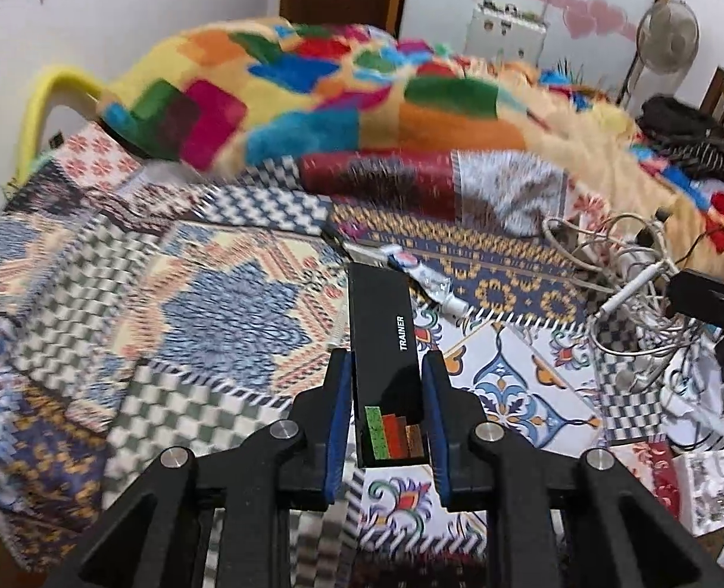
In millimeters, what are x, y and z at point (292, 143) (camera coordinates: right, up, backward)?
(-101, 208, -475)

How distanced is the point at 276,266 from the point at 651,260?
46.9cm

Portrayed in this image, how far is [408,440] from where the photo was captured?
112 mm

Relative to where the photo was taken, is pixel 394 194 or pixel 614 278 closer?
pixel 614 278

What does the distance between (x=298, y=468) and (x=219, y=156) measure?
54.4cm

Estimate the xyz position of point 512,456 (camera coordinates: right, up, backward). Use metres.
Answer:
(0.032, -0.036, -0.069)

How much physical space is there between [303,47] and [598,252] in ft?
2.520

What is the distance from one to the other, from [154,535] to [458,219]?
470 mm

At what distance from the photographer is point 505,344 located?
0.306 metres

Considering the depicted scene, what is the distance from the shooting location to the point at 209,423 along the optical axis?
0.788ft

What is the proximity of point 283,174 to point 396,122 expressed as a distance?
0.172 metres

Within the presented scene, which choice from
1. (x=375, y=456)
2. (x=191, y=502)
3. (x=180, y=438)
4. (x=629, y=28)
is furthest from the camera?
(x=629, y=28)

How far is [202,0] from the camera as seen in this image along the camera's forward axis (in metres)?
1.321

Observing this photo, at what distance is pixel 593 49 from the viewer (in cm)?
144.9

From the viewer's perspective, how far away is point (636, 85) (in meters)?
1.387

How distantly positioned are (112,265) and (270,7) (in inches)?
109.03

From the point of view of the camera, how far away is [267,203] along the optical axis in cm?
39.5

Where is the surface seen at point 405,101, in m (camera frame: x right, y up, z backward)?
(0.057, 0.265, -0.452)

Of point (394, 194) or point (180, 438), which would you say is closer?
point (180, 438)

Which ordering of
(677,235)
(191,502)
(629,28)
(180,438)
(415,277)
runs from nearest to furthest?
(191,502), (180,438), (415,277), (677,235), (629,28)

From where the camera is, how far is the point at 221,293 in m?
0.314

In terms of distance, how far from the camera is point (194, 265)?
33.4cm
